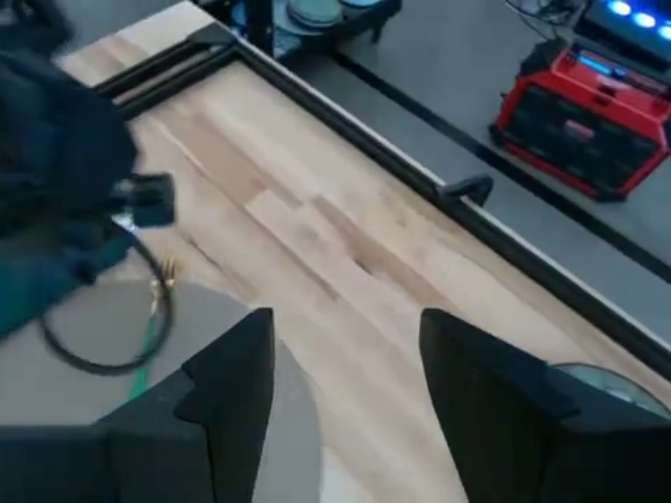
- For the log: distance between the surface at (305, 386) and the surface at (41, 77)?
A: 17.8 cm B: 35.8 cm
- B: 35.8 cm
- For the log: distance between the surface at (364, 168) and the surface at (378, 112)?
A: 279.7 cm B: 60.4 cm C: 130.0 cm
- C: 130.0 cm
- For the log: distance between the surface at (538, 475) and the surface at (189, 282)?
A: 22.9 cm B: 107.1 cm C: 49.6 cm
- C: 49.6 cm
- What's the distance from my viewpoint to the surface at (41, 77)?
A: 12.1 cm B: 75.8 cm C: 22.2 cm D: 41.1 cm
- C: 22.2 cm
- camera to the surface at (378, 112) distance pls
A: 184.8 cm B: 299.1 cm C: 114.1 cm D: 70.5 cm
- A: 184.8 cm
- distance from camera to the surface at (189, 282)?
A: 51.8 cm B: 31.5 cm
- A: 51.8 cm
- Depth of the surface at (645, 99) minus depth of the surface at (364, 168)?
A: 127.7 cm B: 78.9 cm
- B: 78.9 cm
- Along the viewing direction, how far away is the surface at (305, 386)?
A: 47.0 cm B: 21.6 cm C: 102.4 cm
- A: 47.0 cm
